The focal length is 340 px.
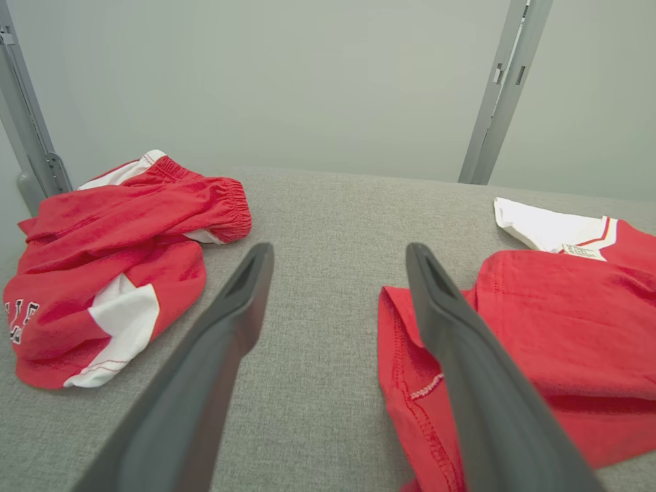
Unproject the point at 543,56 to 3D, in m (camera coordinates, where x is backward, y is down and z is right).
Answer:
(-0.628, -0.369, 0.420)

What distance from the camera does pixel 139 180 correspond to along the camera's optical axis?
0.328m

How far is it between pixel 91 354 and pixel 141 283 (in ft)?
0.177

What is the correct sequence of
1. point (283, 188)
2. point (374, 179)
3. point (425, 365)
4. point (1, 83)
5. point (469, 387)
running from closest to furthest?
1. point (469, 387)
2. point (425, 365)
3. point (283, 188)
4. point (374, 179)
5. point (1, 83)

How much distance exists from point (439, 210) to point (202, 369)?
0.357m

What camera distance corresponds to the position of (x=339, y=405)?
0.195 meters

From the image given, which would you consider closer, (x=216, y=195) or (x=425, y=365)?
(x=425, y=365)

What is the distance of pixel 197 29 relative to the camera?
60.7cm

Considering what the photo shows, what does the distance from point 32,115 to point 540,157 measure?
44.29 inches

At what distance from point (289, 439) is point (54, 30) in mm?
847

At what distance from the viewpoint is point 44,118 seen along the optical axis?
70.3cm

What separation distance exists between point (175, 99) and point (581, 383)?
2.554 feet

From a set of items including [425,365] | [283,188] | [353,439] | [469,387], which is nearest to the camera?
[469,387]

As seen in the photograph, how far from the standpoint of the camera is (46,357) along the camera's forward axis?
0.188 meters

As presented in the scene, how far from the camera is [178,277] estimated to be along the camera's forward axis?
0.786 feet

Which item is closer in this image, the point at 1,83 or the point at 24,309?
the point at 24,309

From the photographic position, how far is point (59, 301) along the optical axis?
0.195m

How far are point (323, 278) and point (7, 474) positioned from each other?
0.701ft

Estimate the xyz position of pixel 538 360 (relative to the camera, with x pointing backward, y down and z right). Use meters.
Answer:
(-0.184, 0.063, 0.116)

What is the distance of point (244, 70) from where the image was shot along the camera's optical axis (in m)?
0.647

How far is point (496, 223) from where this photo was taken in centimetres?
36.5

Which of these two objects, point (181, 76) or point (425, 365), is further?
point (181, 76)

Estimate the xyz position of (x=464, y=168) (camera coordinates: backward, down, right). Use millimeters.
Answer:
(-762, -178, 313)
